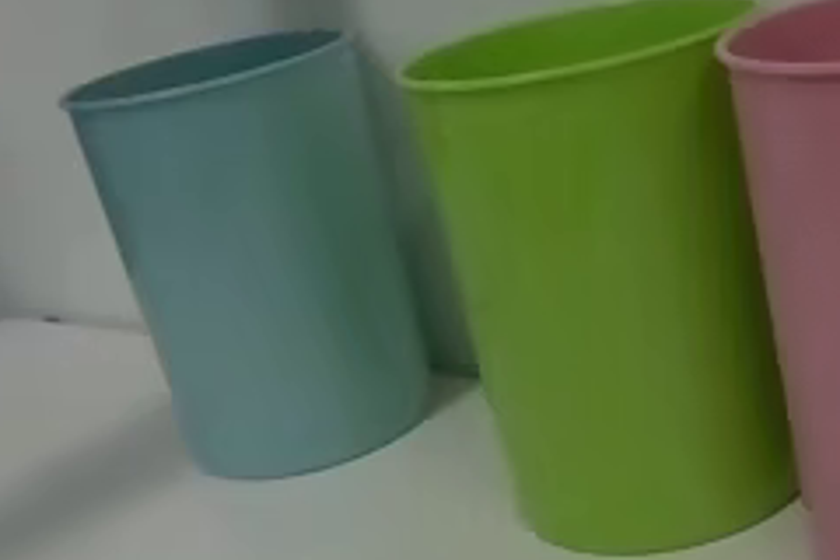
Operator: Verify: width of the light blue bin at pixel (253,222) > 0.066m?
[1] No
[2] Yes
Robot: 2
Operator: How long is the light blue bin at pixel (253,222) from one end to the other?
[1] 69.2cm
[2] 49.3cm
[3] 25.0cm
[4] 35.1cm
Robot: 3
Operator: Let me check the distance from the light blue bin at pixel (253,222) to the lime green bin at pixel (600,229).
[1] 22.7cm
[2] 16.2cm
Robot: 1
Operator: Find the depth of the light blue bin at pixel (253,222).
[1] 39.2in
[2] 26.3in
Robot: 2
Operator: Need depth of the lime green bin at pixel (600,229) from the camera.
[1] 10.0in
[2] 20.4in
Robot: 2
